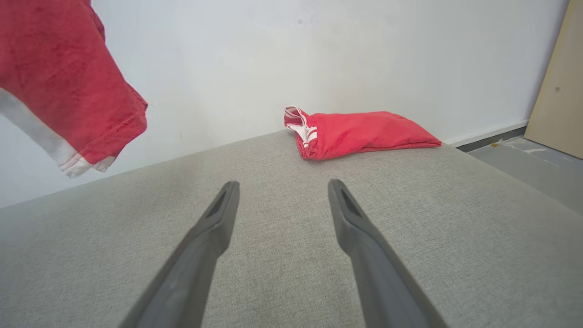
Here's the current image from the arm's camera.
(1) I'm trying to tell which is farther from the camera, the surface at (x=372, y=42) or the surface at (x=250, y=294).
Solution: the surface at (x=372, y=42)
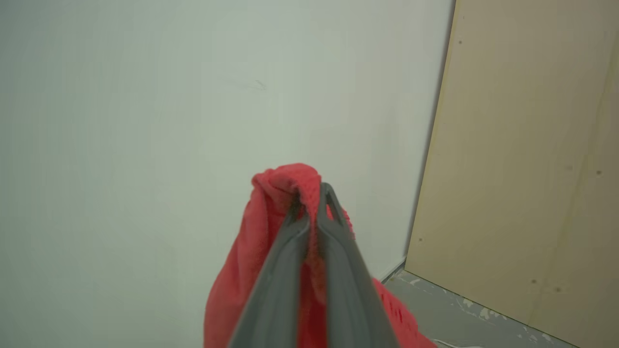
(2) I'm trying to tell which is farther from the camera, the surface at (x=97, y=213) or the surface at (x=219, y=121).
Solution: the surface at (x=219, y=121)
